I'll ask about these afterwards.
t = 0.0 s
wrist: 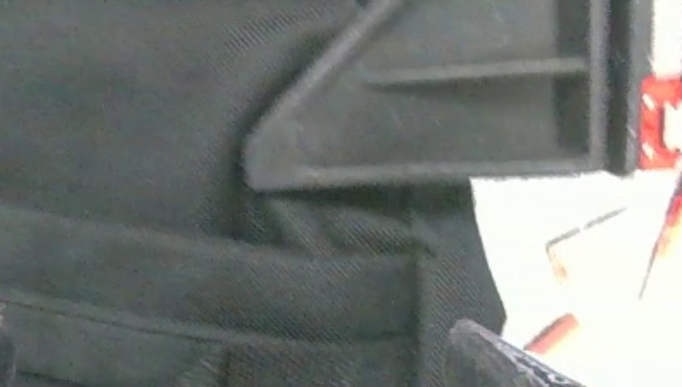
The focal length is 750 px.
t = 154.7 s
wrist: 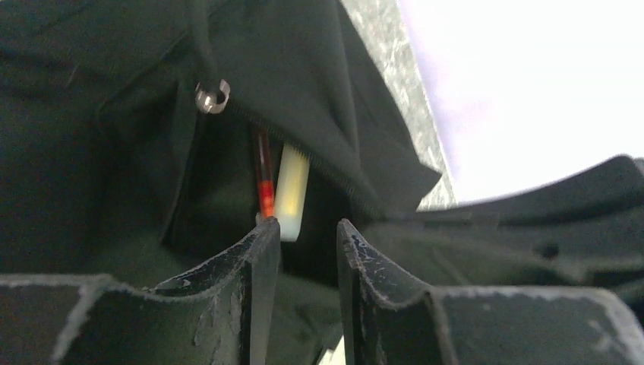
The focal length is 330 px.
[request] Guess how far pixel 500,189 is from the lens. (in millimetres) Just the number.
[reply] 598
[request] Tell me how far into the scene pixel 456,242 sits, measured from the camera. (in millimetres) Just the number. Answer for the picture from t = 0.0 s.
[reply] 202
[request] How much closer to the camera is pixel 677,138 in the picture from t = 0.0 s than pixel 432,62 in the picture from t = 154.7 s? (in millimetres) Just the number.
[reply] 416
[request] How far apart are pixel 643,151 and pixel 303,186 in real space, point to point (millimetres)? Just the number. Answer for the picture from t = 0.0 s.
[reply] 75
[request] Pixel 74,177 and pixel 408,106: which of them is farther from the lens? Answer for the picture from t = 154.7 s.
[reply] pixel 408,106
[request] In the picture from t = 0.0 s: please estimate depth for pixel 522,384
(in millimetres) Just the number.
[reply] 106
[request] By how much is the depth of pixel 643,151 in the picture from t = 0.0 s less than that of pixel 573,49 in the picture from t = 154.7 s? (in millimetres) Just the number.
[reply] 283
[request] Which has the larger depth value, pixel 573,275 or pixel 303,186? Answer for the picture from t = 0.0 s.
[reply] pixel 573,275
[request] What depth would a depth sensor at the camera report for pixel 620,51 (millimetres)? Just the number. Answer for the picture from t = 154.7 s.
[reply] 420
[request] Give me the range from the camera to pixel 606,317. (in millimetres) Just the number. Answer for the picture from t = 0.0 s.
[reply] 406
